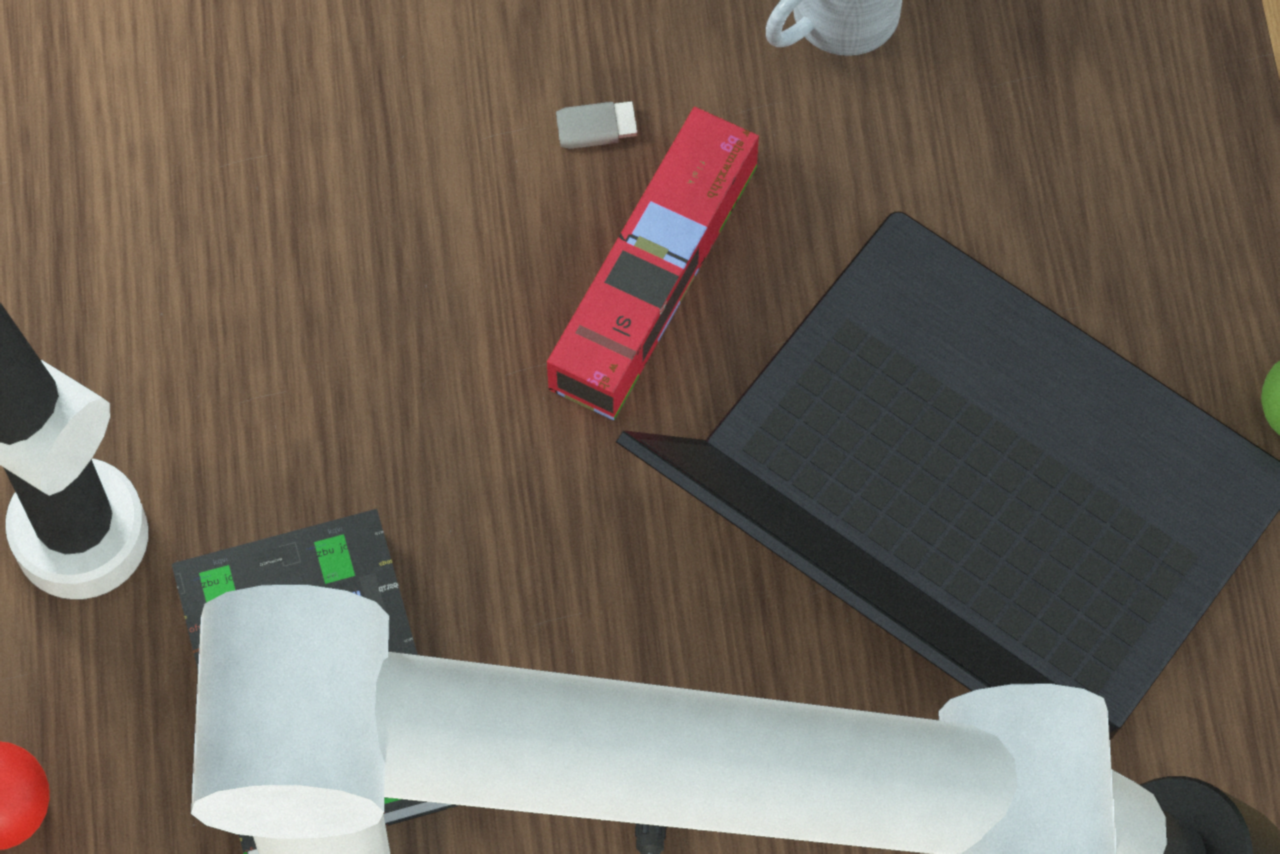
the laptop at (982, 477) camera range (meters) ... 1.95
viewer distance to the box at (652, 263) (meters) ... 1.97
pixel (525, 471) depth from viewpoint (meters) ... 1.96
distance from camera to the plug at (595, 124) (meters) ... 2.04
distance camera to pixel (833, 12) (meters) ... 2.03
